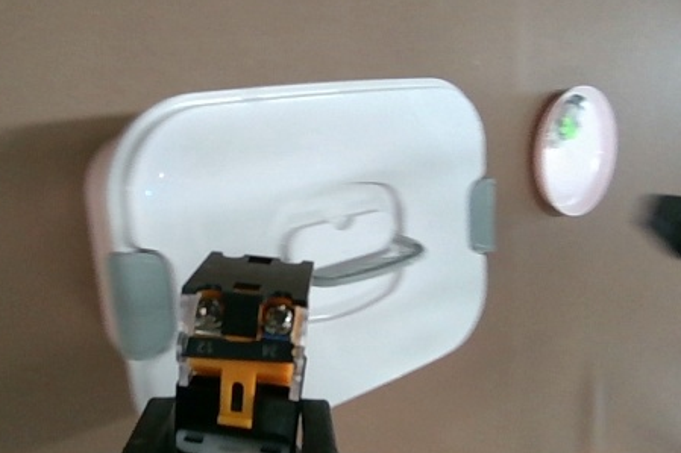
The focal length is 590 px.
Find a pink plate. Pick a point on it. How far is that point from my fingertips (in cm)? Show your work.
Where the fingertips would meet: at (236, 452), depth ~ 16.4 cm
Pink plate: at (577, 129), depth ~ 83.0 cm
Forward = object depth - fingertip depth = 83.0 - 16.4 = 66.6 cm
Right of the fingertips ~ 44.2 cm
Down from the fingertips ~ -20.6 cm
Straight-line distance = sqrt(forward**2 + right**2 + down**2) = sqrt(66.6**2 + 44.2**2 + (-20.6)**2) = 82.5 cm
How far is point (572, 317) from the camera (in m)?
0.91
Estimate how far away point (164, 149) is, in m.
0.34
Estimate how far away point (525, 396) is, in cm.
86.6
